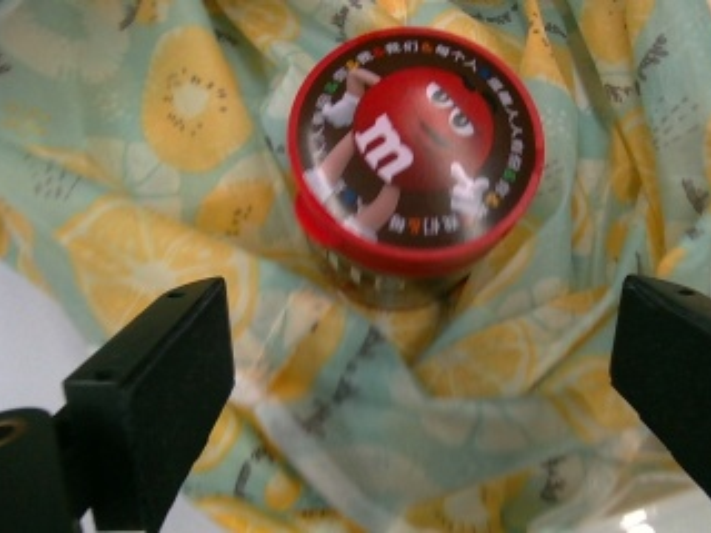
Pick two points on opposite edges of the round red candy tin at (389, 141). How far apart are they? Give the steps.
Physical span ≈ 6.1 cm
Opposite edges: (316, 68), (494, 246)
Span in pixels = √((494 − 316)² + (246 − 68)²) = 252 px
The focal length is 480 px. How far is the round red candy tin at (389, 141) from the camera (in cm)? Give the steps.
Distance from the camera = focal length × physical span / span in pixels = 480 × 6.1 / 252 = 11.6 cm
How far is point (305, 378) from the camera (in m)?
0.119
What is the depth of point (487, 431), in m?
0.113
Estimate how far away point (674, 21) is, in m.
0.143
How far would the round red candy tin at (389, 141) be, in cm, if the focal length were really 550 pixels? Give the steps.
Distance from the camera = focal length × physical span / span in pixels = 550 × 6.1 / 252 = 13.3 cm
